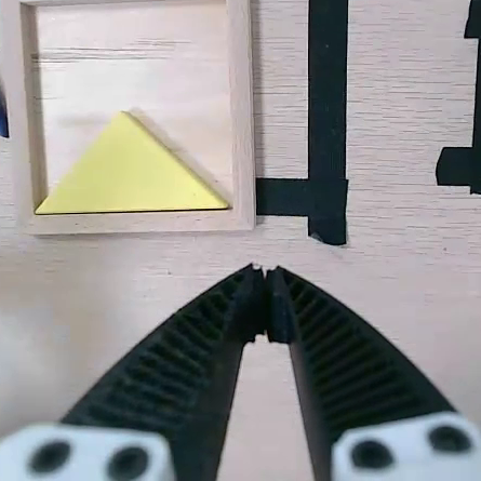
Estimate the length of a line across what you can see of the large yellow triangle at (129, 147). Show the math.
Real size ~ 4.8 cm
Edge pixels: (129, 112), (131, 212)
Size in the image = sqrt((131 - 129)**2 + (212 - 112)**2) = 100 px
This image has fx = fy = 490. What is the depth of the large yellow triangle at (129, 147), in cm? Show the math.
Depth = focal length * real size / size in the image = 490 * 4.8 / 100 = 23.5 cm
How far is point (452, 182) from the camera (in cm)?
24.0
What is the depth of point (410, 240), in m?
0.245
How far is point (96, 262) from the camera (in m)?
0.255
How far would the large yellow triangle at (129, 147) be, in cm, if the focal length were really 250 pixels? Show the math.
Depth = focal length * real size / size in the image = 250 * 4.8 / 100 = 12.0 cm
